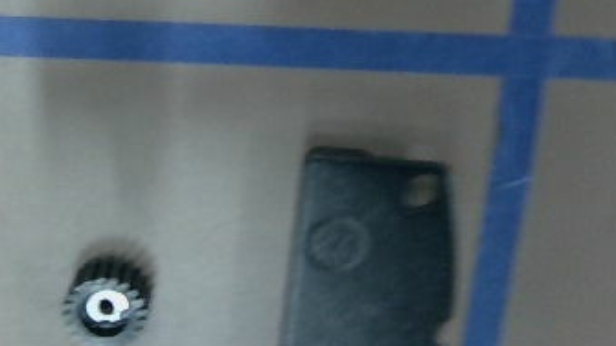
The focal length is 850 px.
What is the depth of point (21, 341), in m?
0.231
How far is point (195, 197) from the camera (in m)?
0.216
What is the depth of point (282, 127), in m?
0.209
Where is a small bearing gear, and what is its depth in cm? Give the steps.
Pixel: (105, 306)
Edge pixels: (70, 287), (146, 319)
Span in pixels = sqrt((146 - 70)^2 + (319 - 287)^2) = 82 px
Real span ≈ 2.1 cm
Depth = focal length * real span / span in pixels = 850 * 2.1 / 82 = 21.8 cm
